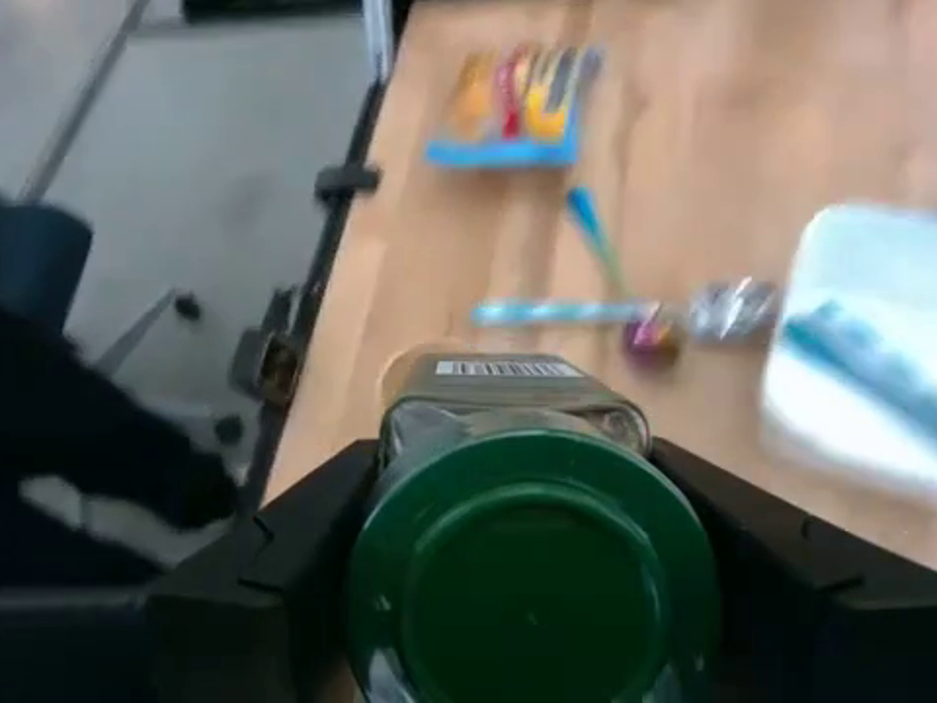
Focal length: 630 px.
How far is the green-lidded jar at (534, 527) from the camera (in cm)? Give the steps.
Actual size ≈ 3.9 cm
Edge pixels: (362, 527), (703, 527)
Size in the image = 703 − 362 = 341 px
Distance = focal length × actual size / size in the image = 630 × 3.9 / 341 = 7.2 cm
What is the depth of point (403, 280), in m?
0.508
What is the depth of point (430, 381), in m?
0.110
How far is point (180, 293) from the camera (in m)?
1.651
